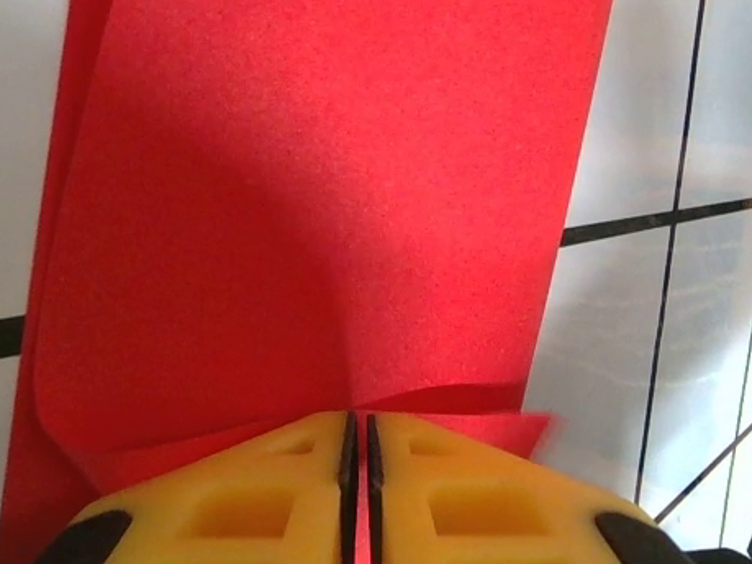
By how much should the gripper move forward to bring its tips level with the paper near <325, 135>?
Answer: 0.4 in
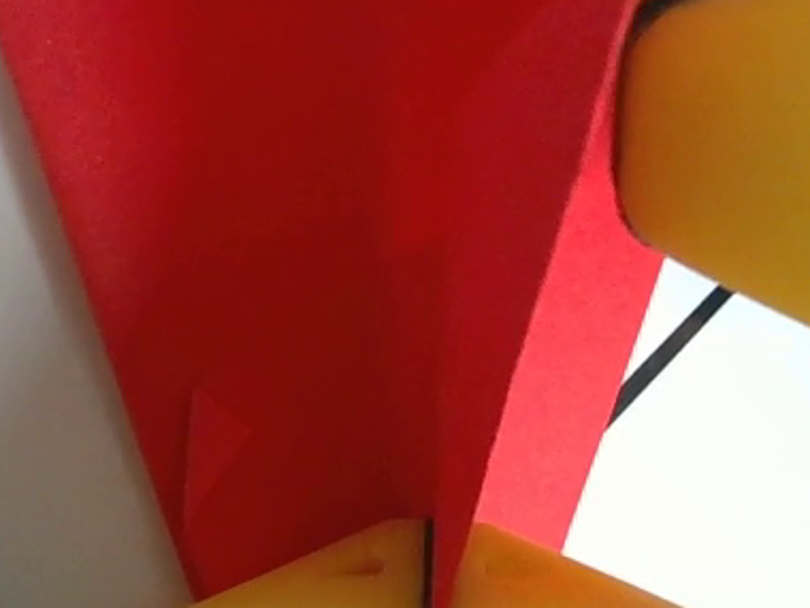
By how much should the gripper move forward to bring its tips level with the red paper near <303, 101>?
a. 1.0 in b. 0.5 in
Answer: b
